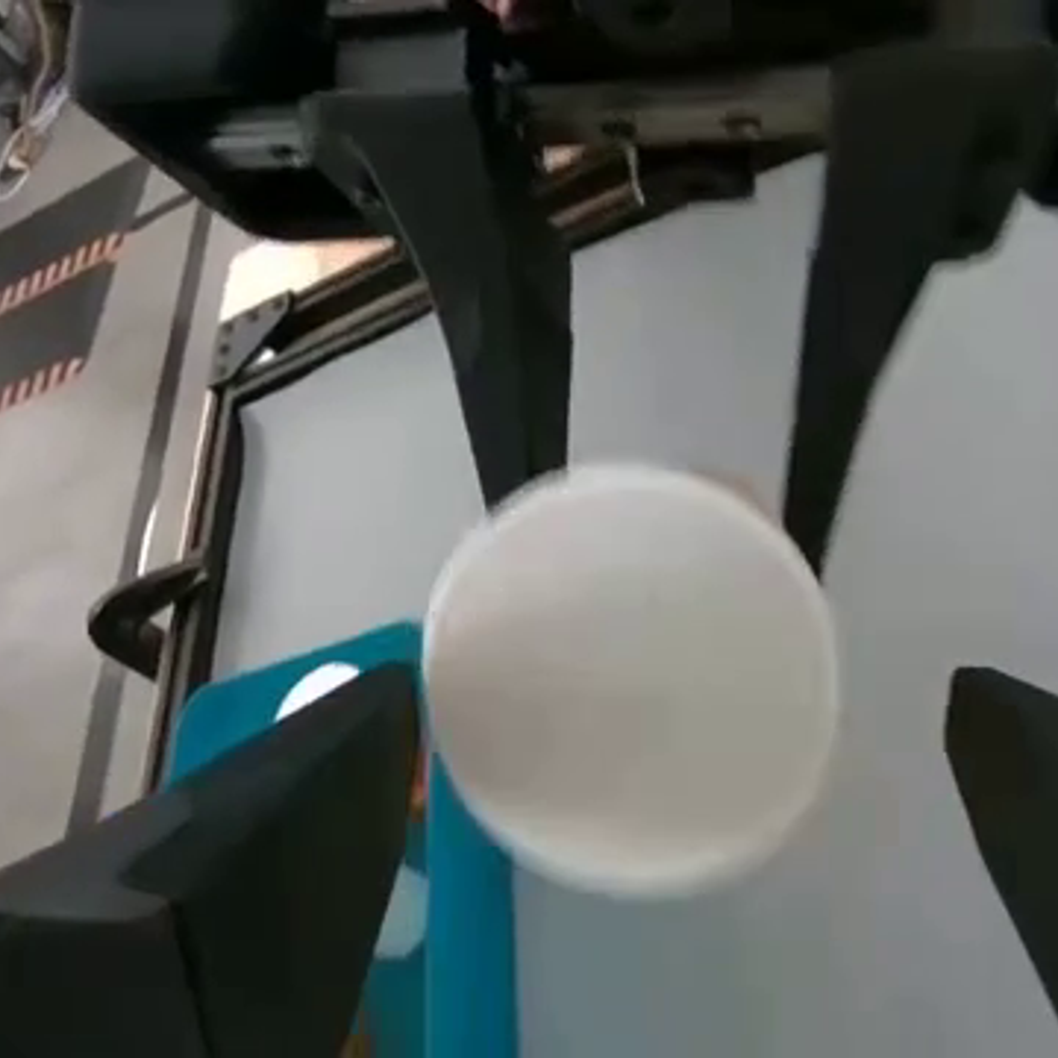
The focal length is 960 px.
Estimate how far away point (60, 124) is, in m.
3.552
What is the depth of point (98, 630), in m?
0.510
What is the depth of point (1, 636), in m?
2.097
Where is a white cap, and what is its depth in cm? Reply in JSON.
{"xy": [639, 677], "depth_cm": 9.7}
